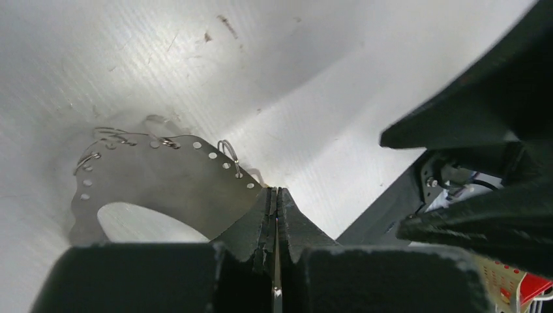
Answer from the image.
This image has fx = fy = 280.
> How far off is point (472, 89) from whoever took this picture?
1) 148 millimeters
2) 90 millimeters
1
> what depth is point (507, 171) at
1) 328 millimeters
2) 162 millimeters
1
> Checking: how far is the plate near (162, 189) from my camera right now?
1) 102 millimeters
2) 198 millimeters
2
> How far off is point (13, 214) from whoever took this picture?
1) 17 millimeters
2) 162 millimeters
3) 36 millimeters
4) 76 millimeters
2
> Between point (76, 214) and point (338, 155), which is at greater depth?
1) point (76, 214)
2) point (338, 155)
2
> Is point (252, 212) at less than 50 millimeters from the camera?
1) Yes
2) No
2
